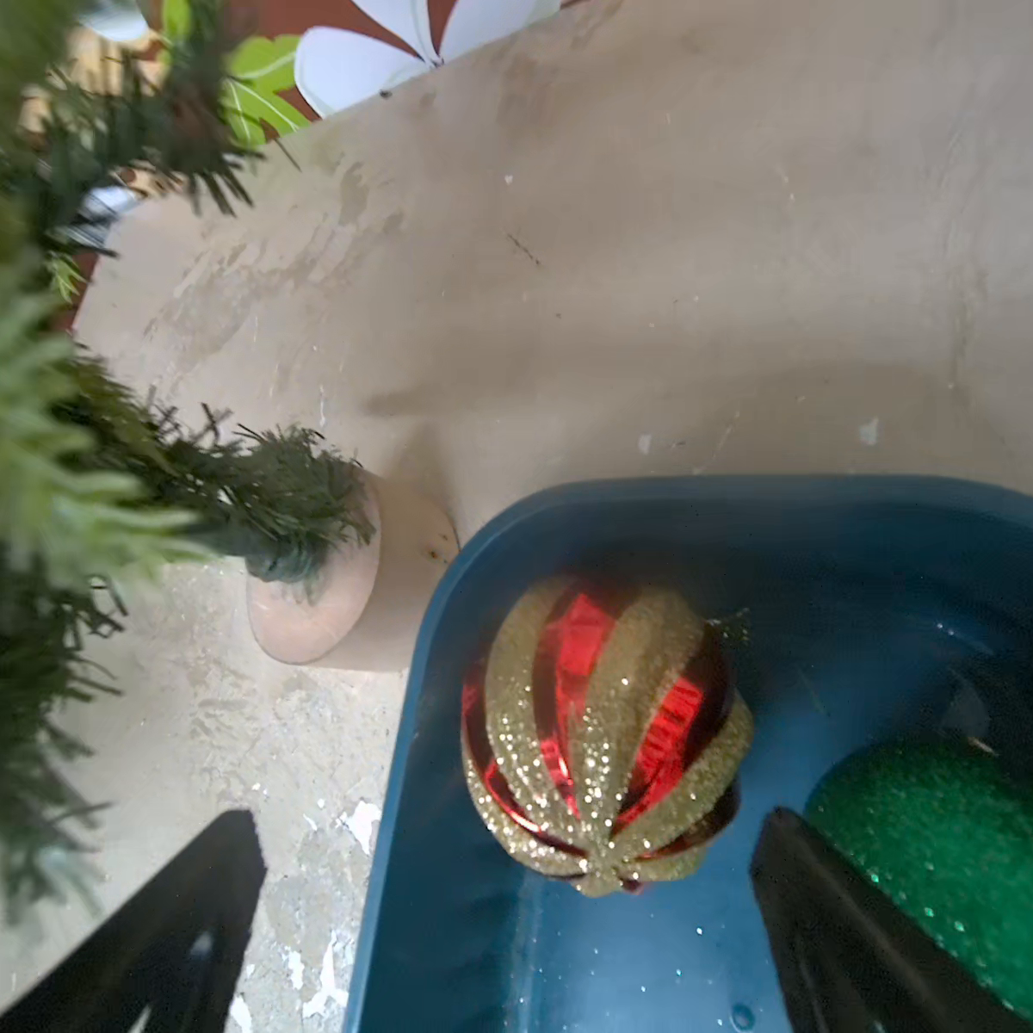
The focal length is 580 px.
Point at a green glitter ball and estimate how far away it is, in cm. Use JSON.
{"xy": [977, 868], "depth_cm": 10.4}
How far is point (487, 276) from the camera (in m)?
0.29
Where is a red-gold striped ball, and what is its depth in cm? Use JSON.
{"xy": [602, 742], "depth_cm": 12.2}
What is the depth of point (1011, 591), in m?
0.13
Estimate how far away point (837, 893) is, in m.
0.07
